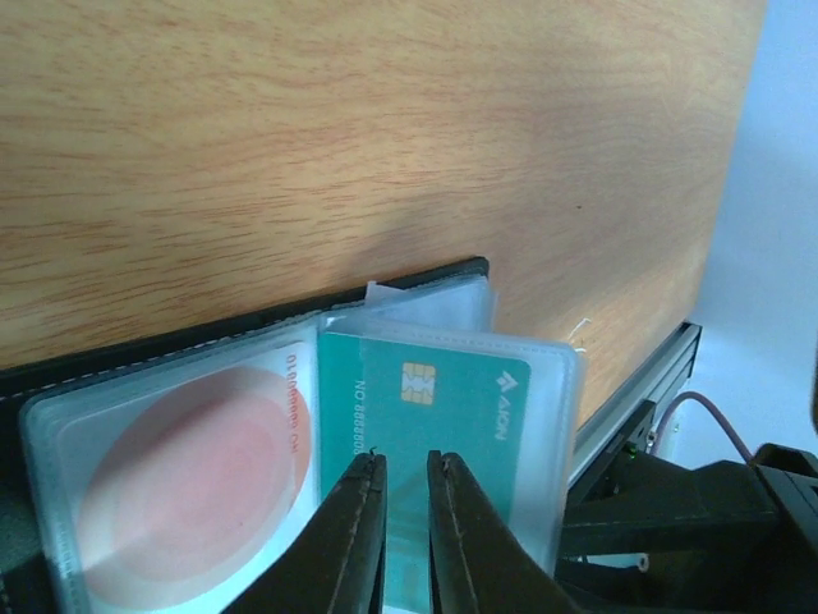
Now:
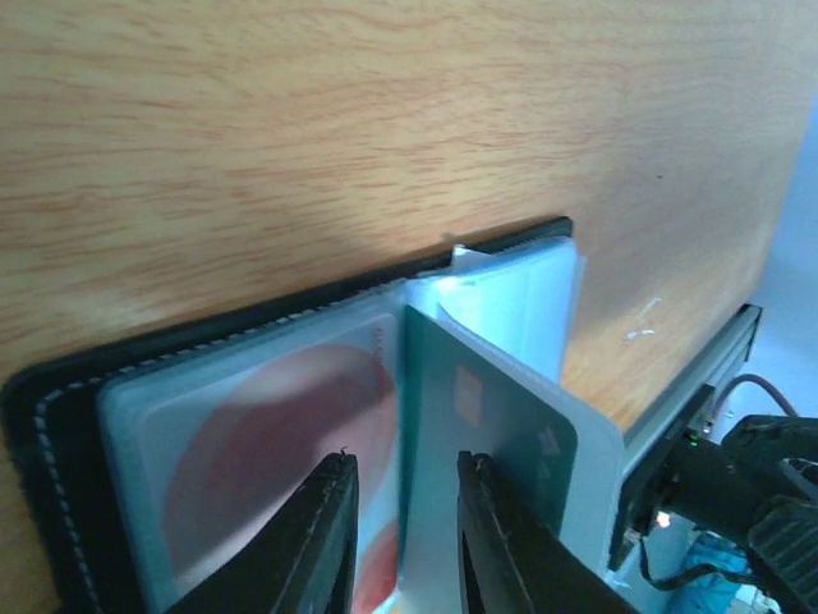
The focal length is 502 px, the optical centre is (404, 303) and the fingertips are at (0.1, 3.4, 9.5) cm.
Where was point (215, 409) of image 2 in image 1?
[133, 423]
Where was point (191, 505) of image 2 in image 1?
[107, 512]
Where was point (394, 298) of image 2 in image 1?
[308, 327]
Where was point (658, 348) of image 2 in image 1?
[593, 365]
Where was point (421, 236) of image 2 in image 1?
[334, 265]
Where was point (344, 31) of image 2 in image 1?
[252, 90]
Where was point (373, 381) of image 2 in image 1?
[288, 403]
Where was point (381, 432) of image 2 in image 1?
[296, 452]
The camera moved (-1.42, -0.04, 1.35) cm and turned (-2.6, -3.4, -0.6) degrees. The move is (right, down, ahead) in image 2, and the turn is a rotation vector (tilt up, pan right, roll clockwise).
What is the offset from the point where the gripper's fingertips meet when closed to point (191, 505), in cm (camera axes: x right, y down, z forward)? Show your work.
Match in image 1: (107, 512)
Lens distortion: small
With the camera's turn undone = (107, 512) rotated by (2.6, 3.4, 0.6) degrees = (149, 477)
Shift in x = 149 - 191 = -42 px
Pixels from centre = 149 - 404 = -255 px
Depth = (focal length · move right - pixels from centre · move ahead) / shift = (502 · (-1.42) - (-255) · 1.35) / (-42) = (-712.84 - (-344.25)) / (-42) = -368.59 / (-42) = 8.8 cm
Right of the camera = (x - centre x) · depth / focal length = (191 - 404) · 8.8 / 502 = -3.7 cm
Down from the camera = (y - centre y) · depth / focal length = (505 - 303) · 8.8 / 502 = 3.5 cm
Offset = (right, down, depth) - fingertips = (-3.7, 3.5, 8.8) - (0.1, 3.4, 9.5) = (-3.8, 0.1, -0.7) cm
If I closed now, would that point be between the fingertips? maybe
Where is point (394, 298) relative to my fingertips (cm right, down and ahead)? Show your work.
Match in image 1: (308, 327)
Lens distortion: small
With the camera's turn undone = (308, 327) rotated by (2.6, 3.4, 0.6) degrees = (339, 303)
Shift in x = 339 - 394 = -55 px
Pixels from centre = 339 - 404 = -65 px
Depth = (focal length · move right - pixels from centre · move ahead) / shift = (502 · (-1.42) - (-65) · 1.35) / (-55) = (-712.84 - (-87.75)) / (-55) = -625.09 / (-55) = 11.4 cm
Right of the camera = (x - centre x) · depth / focal length = (394 - 404) · 11.4 / 502 = -0.2 cm
Down from the camera = (y - centre y) · depth / focal length = (298 - 303) · 11.4 / 502 = -0.1 cm
Offset = (right, down, depth) - fingertips = (-0.2, -0.1, 11.4) - (0.1, 3.4, 9.5) = (-0.3, -3.5, 1.9) cm
If I closed now, would that point be between the fingertips? no
